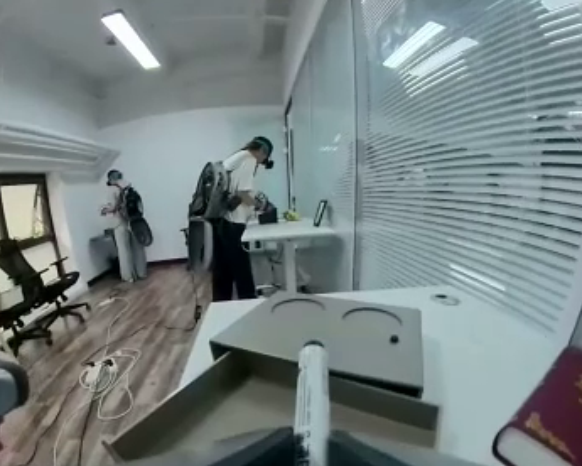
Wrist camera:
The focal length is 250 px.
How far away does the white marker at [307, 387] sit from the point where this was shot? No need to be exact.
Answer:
4 in
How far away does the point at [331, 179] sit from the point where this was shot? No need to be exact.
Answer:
69 in
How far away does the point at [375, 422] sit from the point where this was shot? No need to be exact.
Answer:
7 in
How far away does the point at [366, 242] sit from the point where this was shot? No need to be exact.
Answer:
47 in
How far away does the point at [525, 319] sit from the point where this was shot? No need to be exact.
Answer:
14 in
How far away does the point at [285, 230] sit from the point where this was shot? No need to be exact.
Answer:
73 in
